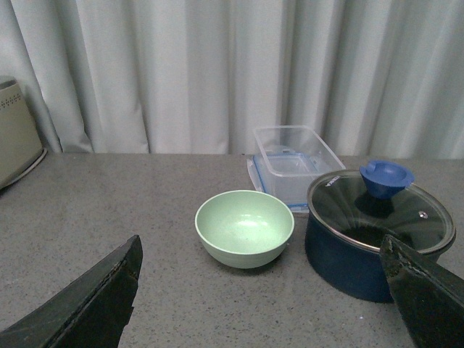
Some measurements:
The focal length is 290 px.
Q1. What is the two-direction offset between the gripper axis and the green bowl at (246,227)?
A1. right: 1.3 centimeters, down: 22.6 centimeters

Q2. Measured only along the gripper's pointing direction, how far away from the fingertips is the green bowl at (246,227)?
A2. 28.0 centimeters

